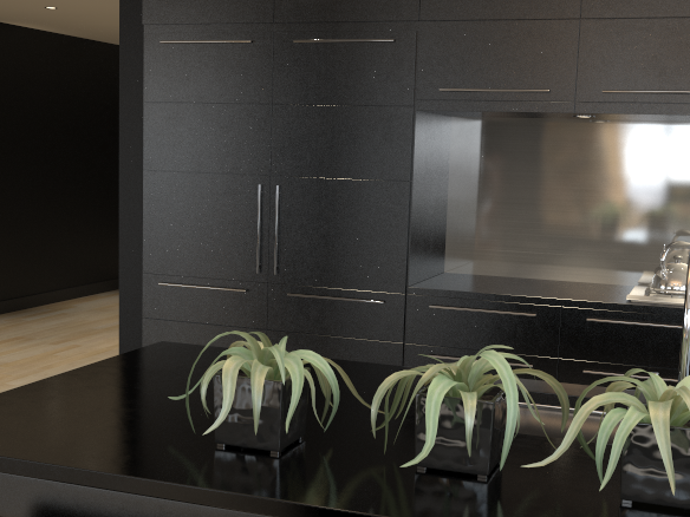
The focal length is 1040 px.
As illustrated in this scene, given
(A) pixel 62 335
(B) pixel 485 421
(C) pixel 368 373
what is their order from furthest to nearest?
(A) pixel 62 335 > (C) pixel 368 373 > (B) pixel 485 421

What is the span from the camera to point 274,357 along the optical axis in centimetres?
208

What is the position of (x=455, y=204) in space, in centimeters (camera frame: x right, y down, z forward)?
(58, -28, 549)

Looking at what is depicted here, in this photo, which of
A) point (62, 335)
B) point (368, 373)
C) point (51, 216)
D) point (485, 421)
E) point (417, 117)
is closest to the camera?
point (485, 421)

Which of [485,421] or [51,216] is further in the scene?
[51,216]

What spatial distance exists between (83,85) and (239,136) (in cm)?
643

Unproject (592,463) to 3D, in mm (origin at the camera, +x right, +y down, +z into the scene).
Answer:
(485, 402, 2036)

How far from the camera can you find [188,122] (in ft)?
17.1

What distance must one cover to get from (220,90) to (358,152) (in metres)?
0.78

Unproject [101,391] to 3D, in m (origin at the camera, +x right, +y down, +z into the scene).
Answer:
(-0.59, 0.32, 2.49)

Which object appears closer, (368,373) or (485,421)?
(485,421)

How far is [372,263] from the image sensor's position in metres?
4.94

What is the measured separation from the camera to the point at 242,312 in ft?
17.0

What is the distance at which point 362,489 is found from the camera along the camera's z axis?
6.00 feet

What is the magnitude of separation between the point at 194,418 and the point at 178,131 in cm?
316

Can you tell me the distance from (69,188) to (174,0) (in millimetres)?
6087

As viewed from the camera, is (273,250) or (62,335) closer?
(273,250)

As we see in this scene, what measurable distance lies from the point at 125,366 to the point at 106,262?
911 cm

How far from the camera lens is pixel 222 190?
17.0 ft

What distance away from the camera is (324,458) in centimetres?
200

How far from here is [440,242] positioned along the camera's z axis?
542 cm

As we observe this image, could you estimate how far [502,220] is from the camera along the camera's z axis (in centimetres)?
542

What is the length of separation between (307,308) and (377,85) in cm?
112
